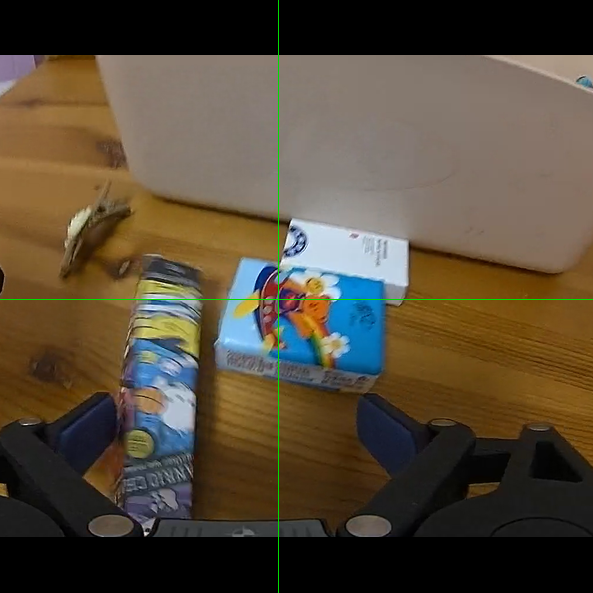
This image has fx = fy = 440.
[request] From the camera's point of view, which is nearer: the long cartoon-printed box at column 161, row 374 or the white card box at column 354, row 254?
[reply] long cartoon-printed box
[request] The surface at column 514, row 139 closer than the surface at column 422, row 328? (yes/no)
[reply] Yes
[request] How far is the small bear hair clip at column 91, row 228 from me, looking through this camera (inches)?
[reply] 8.6
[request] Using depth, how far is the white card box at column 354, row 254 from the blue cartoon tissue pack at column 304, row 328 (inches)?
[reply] 2.1
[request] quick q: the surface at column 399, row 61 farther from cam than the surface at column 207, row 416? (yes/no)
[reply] No
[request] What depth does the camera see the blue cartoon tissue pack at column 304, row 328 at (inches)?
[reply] 6.7
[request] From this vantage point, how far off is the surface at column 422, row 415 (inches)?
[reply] 6.9
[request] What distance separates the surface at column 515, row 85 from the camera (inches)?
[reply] 5.3
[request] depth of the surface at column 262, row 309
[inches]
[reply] 6.8
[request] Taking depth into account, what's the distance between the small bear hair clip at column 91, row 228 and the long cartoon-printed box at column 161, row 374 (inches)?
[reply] 4.5
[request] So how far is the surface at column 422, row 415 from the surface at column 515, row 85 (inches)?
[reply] 5.4
